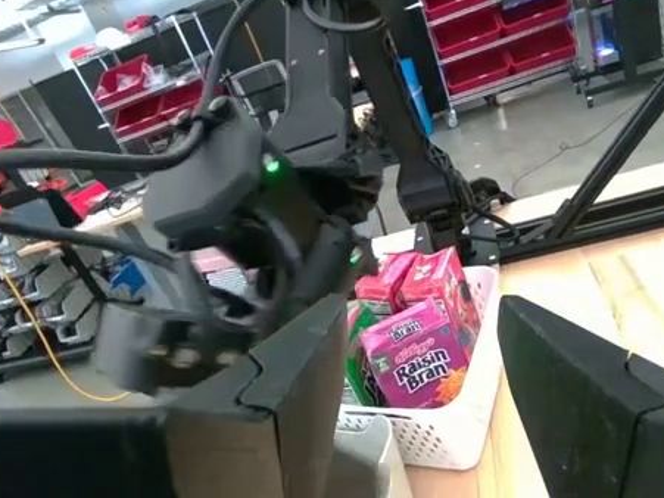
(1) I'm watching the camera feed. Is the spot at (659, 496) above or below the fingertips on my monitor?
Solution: Below
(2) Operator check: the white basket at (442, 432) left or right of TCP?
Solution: Right
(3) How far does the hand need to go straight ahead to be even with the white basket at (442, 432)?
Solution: Around 8 in
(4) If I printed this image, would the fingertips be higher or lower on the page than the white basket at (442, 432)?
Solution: Higher
